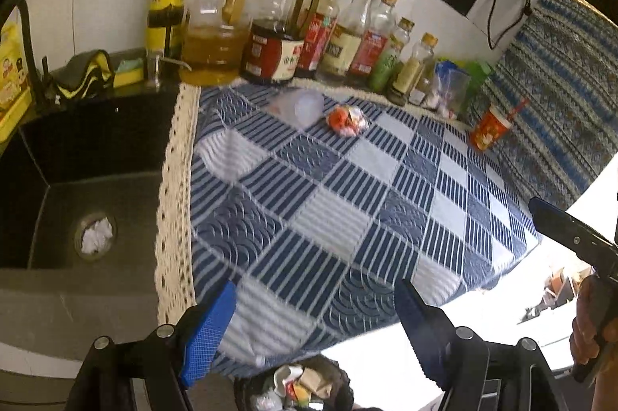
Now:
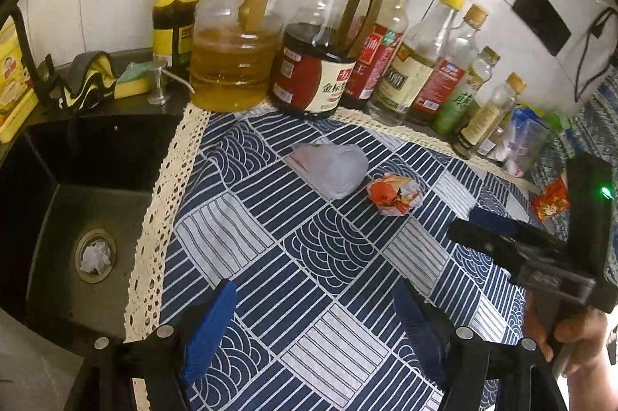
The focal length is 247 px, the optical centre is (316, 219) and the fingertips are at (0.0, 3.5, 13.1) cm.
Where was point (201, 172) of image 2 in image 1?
[205, 119]
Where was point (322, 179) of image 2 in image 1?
[292, 117]
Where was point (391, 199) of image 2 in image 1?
[344, 121]
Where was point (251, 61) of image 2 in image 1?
[230, 47]
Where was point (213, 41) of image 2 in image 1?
[203, 32]
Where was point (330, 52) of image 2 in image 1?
[287, 34]
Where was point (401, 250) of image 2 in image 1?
[360, 157]
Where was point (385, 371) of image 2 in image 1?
[373, 233]
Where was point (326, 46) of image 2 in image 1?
[284, 31]
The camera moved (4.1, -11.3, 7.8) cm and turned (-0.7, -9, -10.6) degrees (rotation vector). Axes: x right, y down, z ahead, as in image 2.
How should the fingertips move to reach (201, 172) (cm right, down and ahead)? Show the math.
Same point in image 1: (205, 119)
Lens distortion: too large to triangulate
Depth ~ 23.0 cm
Right of the camera ~ -11.8 cm
Down from the camera ~ -4.8 cm
Offset = (right, down, depth) - fingertips = (-11.8, -4.8, 23.0) - (0.0, 3.5, 13.1) = (-11.8, -8.3, 9.9) cm
Between the fingers? no
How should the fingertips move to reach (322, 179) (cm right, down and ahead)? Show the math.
Same point in image 1: (292, 117)
Lens distortion: too large to triangulate
Depth ~ 24.7 cm
Right of the camera = (x - centre x) * depth / focal length = (322 - 316) * 24.7 / 247 = 0.6 cm
Down from the camera = (y - centre y) * depth / focal length = (179 - 219) * 24.7 / 247 = -4.0 cm
Offset = (right, down, depth) - fingertips = (0.6, -4.0, 24.7) - (0.0, 3.5, 13.1) = (0.6, -7.5, 11.6) cm
Between the fingers? no
